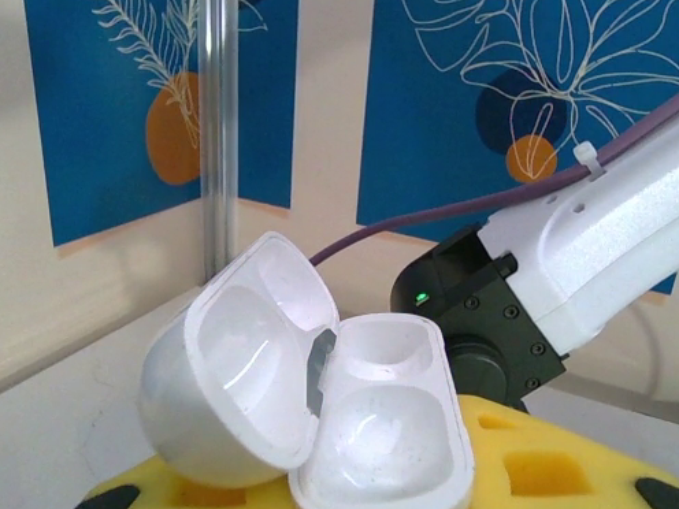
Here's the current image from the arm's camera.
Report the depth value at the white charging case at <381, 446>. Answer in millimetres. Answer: That's 62 millimetres.
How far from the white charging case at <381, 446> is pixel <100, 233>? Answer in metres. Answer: roughly 0.705 metres
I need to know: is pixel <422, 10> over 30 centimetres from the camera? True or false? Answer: true
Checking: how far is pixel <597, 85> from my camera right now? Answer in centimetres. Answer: That's 58.2 centimetres.
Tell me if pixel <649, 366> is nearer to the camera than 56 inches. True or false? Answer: true
